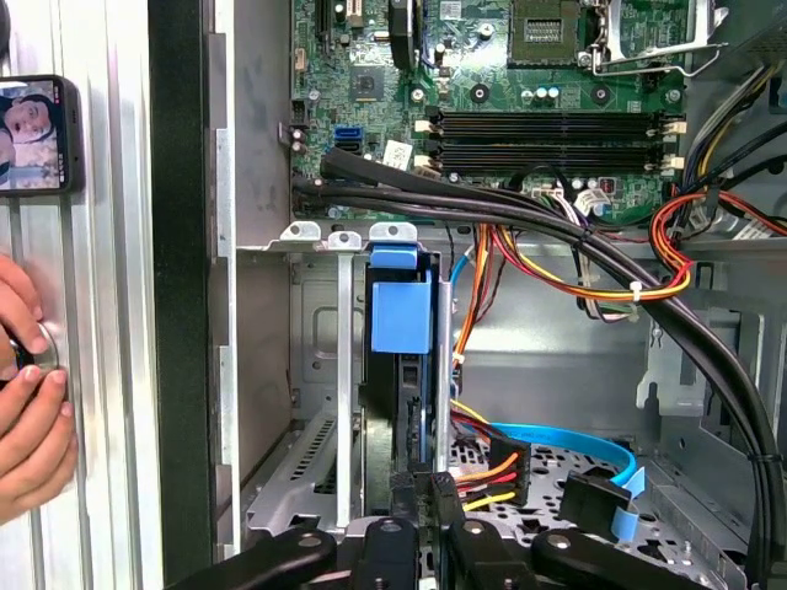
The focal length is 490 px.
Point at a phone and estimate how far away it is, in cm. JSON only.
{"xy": [39, 105], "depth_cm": 32.7}
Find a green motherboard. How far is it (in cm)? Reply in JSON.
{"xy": [348, 85], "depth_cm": 30.9}
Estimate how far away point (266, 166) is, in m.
0.277
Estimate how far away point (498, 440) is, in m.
0.190
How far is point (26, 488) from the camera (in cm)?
34.0
